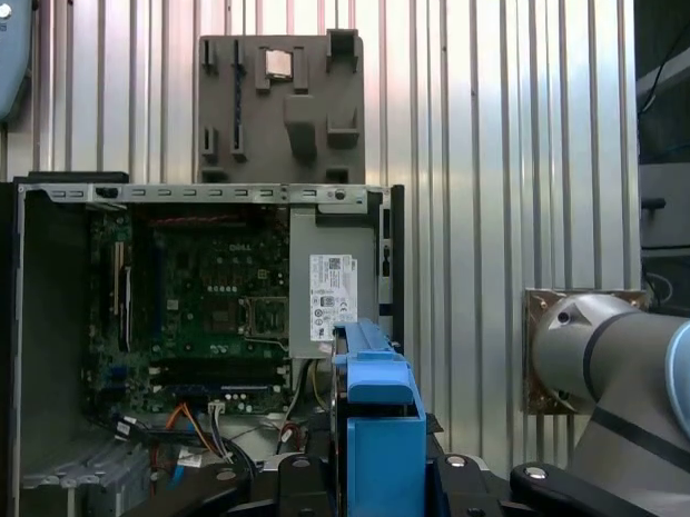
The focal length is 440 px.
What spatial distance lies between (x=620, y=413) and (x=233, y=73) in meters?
0.568

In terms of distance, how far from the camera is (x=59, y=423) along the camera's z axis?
0.453m

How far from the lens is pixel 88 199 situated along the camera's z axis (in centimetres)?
37.7

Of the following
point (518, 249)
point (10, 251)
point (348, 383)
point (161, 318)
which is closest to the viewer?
point (348, 383)

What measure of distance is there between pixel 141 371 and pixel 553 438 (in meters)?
0.524

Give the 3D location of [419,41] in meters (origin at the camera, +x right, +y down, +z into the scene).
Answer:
(0.097, -0.283, 0.577)

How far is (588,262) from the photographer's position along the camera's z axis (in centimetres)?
57.4

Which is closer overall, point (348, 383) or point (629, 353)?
point (348, 383)

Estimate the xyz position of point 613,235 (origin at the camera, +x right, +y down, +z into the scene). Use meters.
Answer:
(0.352, -0.031, 0.577)

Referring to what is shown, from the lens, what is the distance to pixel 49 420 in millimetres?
431

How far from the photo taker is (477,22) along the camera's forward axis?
1.908 ft

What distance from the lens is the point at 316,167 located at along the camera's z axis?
555mm

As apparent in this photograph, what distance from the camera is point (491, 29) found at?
58.2 cm

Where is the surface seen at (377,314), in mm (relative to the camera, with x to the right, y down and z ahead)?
(29, 50, 393)

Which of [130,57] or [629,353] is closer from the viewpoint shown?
[629,353]

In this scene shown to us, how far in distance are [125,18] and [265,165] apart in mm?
264

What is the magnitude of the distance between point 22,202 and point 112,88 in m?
0.245

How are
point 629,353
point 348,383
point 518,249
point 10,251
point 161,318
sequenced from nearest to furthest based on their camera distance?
point 348,383
point 10,251
point 629,353
point 161,318
point 518,249

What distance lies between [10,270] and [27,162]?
0.244m

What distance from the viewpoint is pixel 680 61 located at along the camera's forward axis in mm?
1208

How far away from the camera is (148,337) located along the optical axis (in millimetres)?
526

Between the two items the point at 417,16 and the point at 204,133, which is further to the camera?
the point at 417,16

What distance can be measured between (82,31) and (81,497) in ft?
1.778
